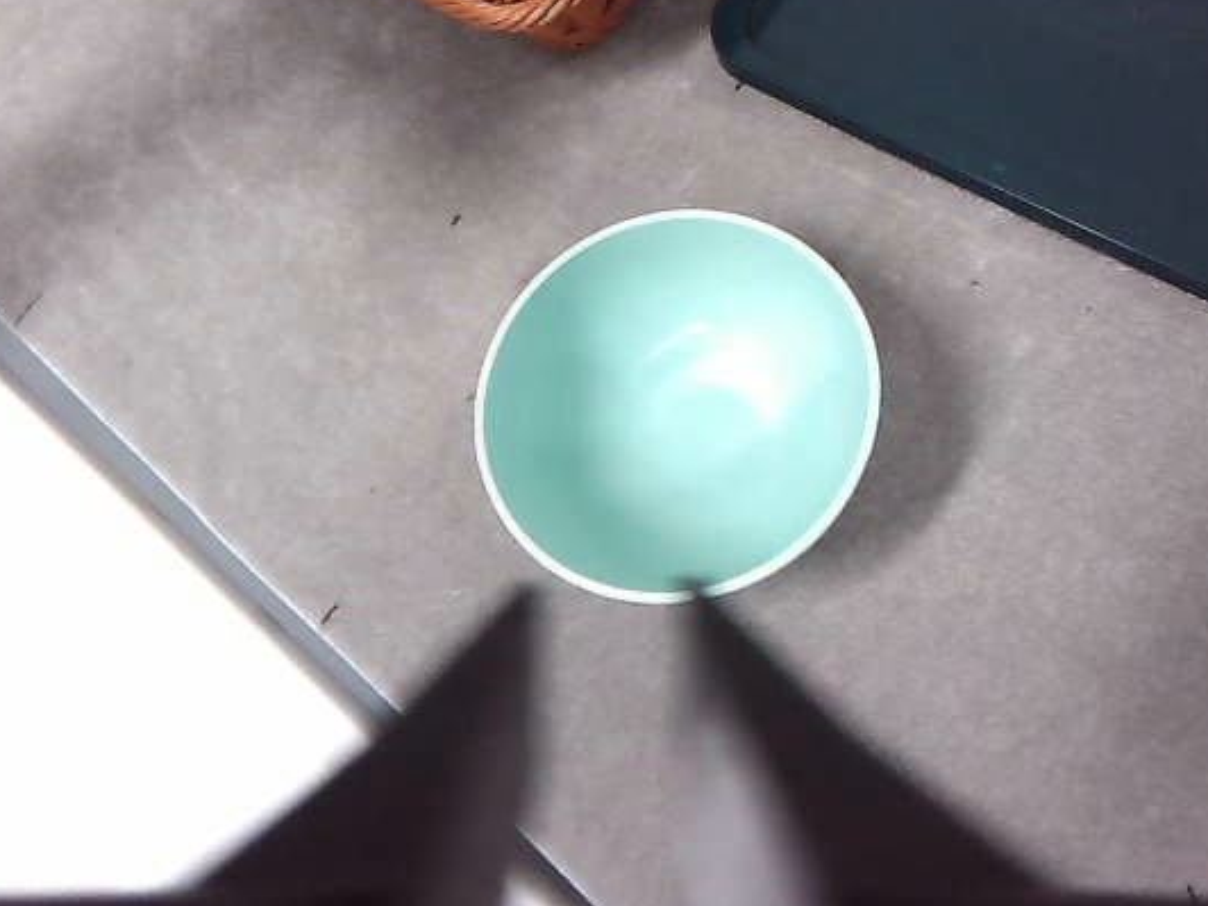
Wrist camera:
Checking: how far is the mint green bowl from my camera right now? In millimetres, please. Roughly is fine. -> The mint green bowl sits about 350 millimeters away.
